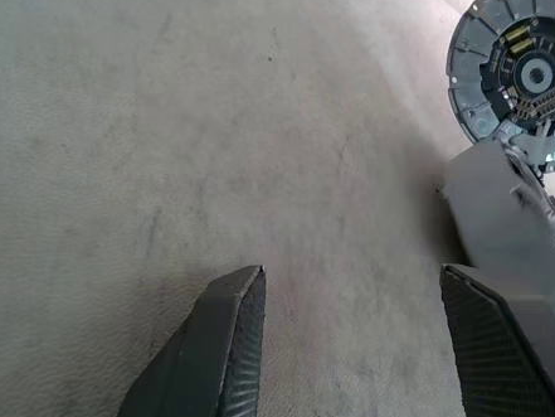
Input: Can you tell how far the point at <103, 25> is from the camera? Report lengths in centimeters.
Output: Approx. 12.3 cm
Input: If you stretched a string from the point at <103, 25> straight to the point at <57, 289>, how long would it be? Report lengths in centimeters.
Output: Approx. 6.9 cm
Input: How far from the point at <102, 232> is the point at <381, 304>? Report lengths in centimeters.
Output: Approx. 8.5 cm
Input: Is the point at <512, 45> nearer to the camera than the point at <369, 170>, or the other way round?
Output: The point at <369, 170>
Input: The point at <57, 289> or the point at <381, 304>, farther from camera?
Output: The point at <381, 304>
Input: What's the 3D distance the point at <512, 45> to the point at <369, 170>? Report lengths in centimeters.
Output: Approx. 10.4 cm
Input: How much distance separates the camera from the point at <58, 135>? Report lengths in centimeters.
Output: Approx. 10.1 cm
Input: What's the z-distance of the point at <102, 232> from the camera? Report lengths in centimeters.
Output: Approx. 9.6 cm
